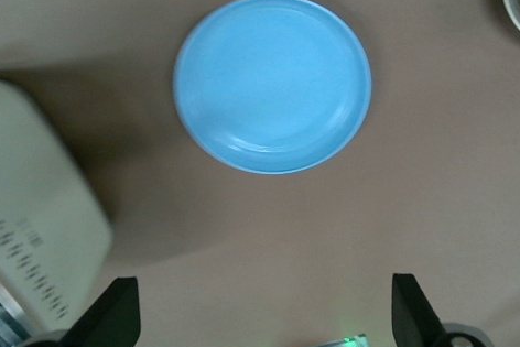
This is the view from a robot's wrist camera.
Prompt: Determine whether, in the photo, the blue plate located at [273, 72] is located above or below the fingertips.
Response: In the photo, the blue plate located at [273, 72] is above the fingertips.

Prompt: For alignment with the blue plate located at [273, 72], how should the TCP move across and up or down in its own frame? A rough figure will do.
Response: You'd move 1 centimeter left and 9 centimeters up.

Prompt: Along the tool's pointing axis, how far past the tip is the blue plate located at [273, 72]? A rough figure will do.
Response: Around 29 centimeters forward.

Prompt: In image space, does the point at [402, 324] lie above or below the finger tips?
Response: The point at [402, 324] appears below the finger tips in the photo.

